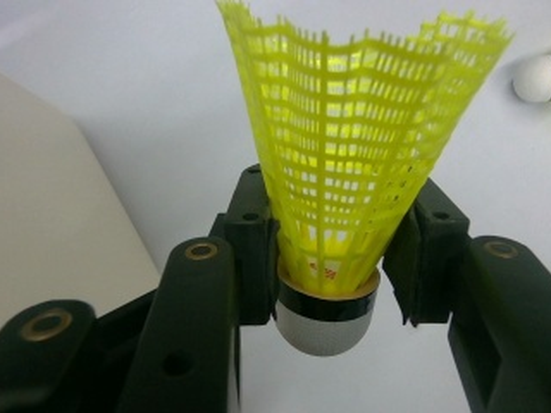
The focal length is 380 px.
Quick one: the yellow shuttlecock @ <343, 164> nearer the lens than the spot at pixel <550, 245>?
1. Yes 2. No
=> 1.
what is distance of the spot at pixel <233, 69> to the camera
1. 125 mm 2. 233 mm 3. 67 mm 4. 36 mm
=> 2.
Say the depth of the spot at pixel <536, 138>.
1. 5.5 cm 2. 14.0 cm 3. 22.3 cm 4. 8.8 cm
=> 3.
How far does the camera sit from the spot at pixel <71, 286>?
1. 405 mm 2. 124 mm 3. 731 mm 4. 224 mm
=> 2.
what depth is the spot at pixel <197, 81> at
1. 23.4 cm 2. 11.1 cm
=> 1.
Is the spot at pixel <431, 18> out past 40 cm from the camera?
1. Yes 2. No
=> 2.
